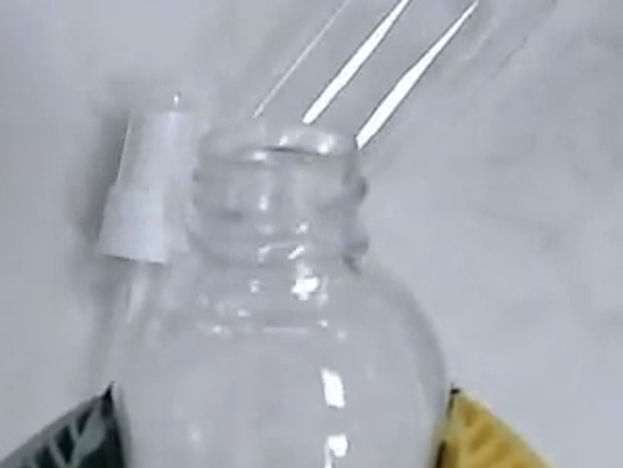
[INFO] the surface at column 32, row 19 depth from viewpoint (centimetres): 25
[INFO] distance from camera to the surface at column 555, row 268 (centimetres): 25
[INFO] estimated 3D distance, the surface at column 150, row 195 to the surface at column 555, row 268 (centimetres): 11
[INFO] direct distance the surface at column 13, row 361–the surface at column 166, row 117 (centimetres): 8
